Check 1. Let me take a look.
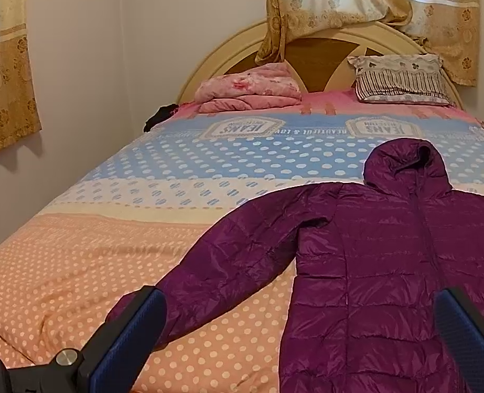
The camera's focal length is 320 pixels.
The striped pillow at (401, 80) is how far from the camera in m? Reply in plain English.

Approximately 1.61 m.

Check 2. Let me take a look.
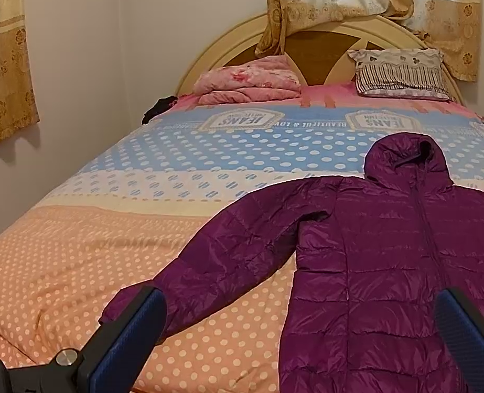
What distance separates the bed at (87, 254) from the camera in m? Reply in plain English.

0.61 m, roughly.

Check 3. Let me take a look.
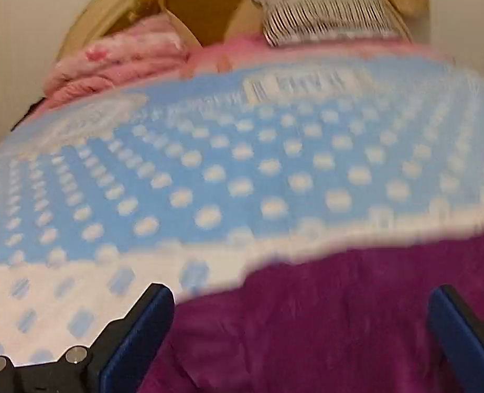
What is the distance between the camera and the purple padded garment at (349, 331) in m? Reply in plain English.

It's about 0.20 m away.

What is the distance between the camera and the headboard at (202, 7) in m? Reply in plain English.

It's 1.32 m away.

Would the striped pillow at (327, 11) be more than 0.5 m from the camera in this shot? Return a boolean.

true

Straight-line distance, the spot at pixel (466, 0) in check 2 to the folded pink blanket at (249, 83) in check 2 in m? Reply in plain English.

Straight line: 1.53 m.

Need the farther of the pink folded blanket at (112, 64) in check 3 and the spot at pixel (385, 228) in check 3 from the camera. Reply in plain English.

The pink folded blanket at (112, 64) in check 3, it's more distant.

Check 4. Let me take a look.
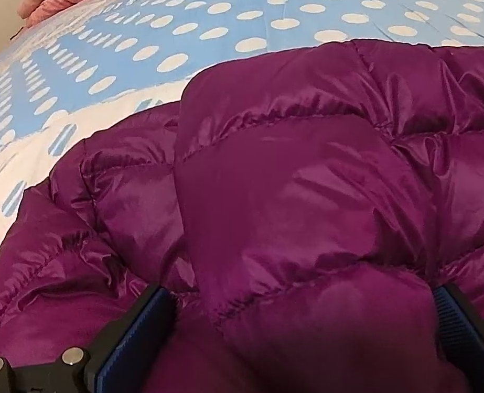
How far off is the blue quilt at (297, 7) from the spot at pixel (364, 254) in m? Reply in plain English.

0.33 m

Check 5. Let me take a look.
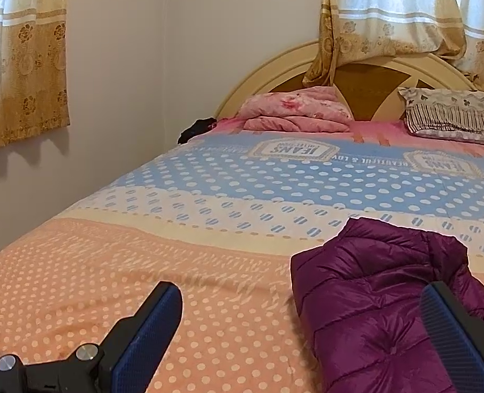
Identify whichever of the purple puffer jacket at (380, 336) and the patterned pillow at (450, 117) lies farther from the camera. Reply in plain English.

The patterned pillow is further away.

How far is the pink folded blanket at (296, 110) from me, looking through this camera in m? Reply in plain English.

Around 1.56 m.

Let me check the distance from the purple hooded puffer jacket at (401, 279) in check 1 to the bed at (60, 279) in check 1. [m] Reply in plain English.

That's roughly 0.62 m.

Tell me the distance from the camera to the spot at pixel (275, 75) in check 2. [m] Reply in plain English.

The depth is 1.65 m.

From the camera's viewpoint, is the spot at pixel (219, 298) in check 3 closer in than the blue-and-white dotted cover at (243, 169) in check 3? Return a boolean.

true

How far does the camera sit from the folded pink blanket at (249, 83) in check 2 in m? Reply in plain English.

Approximately 1.63 m.

